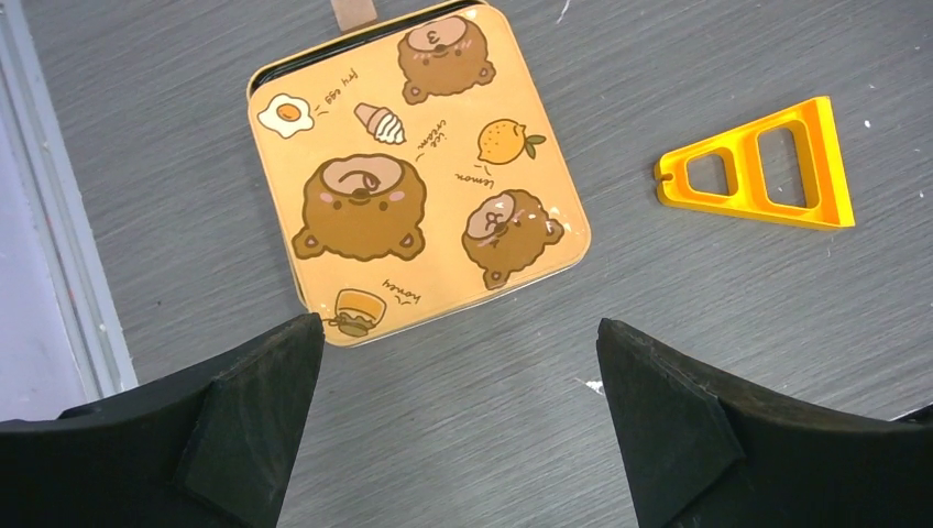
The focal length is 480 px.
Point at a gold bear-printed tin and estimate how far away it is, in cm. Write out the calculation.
Position in the image: (432, 217)
Edges: (278, 215), (548, 122)
Size in the image = √((548 - 278)² + (215 - 122)²) = 286 px
True size ≈ 18.1 cm
Depth = focal length × true size / size in the image = 480 × 18.1 / 286 = 30.4 cm
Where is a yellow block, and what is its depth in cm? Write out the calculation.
Position in the image: (827, 213)
Edges: (659, 197), (842, 160)
Size in the image = √((842 - 659)² + (197 - 160)²) = 187 px
True size ≈ 12.7 cm
Depth = focal length × true size / size in the image = 480 × 12.7 / 187 = 32.6 cm
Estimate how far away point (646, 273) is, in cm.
34.6
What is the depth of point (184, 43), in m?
0.406
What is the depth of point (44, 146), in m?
0.405
